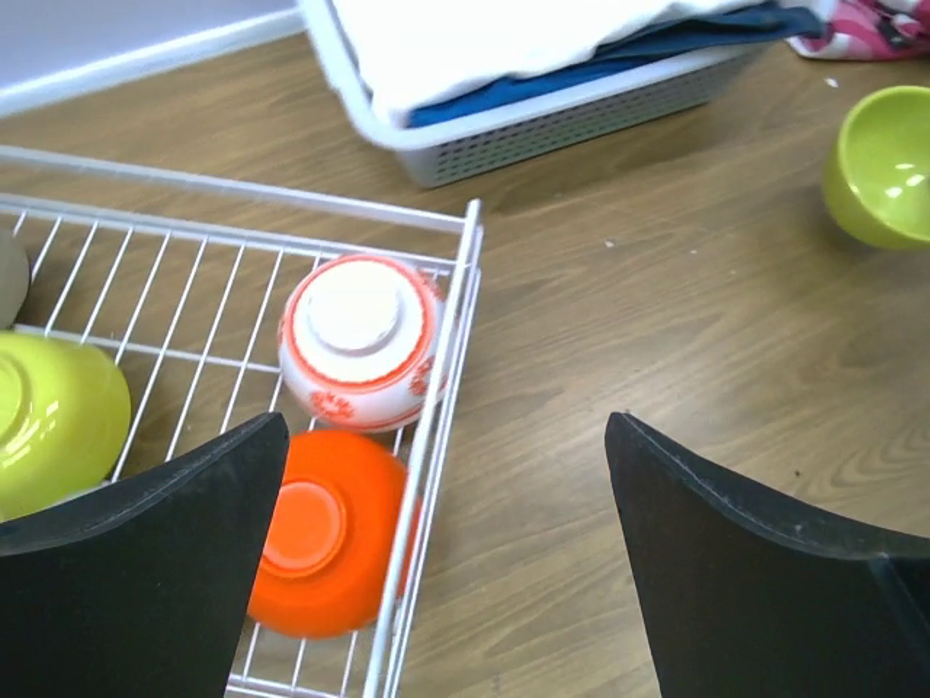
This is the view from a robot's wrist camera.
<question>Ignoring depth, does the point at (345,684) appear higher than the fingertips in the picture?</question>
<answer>No.</answer>
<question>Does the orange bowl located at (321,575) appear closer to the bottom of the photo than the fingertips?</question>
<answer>Yes.</answer>
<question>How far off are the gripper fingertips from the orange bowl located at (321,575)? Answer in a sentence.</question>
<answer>The orange bowl located at (321,575) is located 15.8 cm from the end effector's fingertips.</answer>
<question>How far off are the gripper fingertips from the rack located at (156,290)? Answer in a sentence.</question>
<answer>The rack located at (156,290) is located 35.8 cm from the end effector's fingertips.</answer>
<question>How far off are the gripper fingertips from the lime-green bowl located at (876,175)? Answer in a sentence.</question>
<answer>The lime-green bowl located at (876,175) is located 43.8 cm from the end effector's fingertips.</answer>
